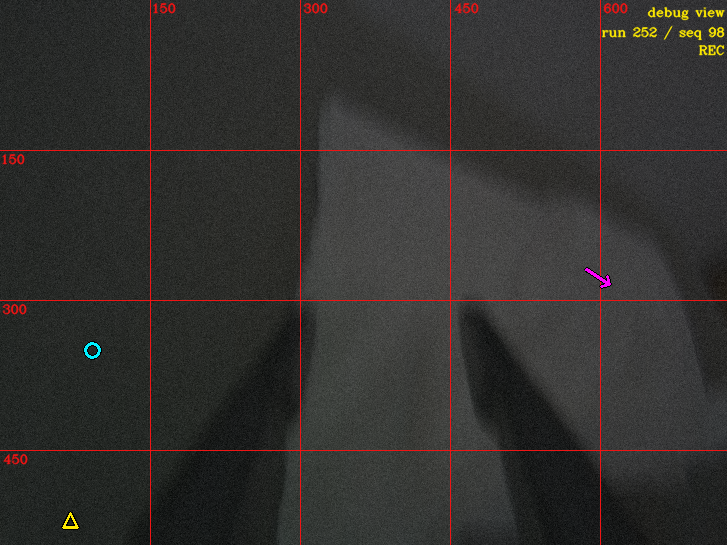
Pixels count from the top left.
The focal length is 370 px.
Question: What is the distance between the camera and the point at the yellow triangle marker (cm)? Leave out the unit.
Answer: 11.7

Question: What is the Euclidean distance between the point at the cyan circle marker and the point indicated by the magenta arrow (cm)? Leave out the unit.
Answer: 31.7

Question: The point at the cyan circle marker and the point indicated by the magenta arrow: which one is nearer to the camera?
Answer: point at the cyan circle marker

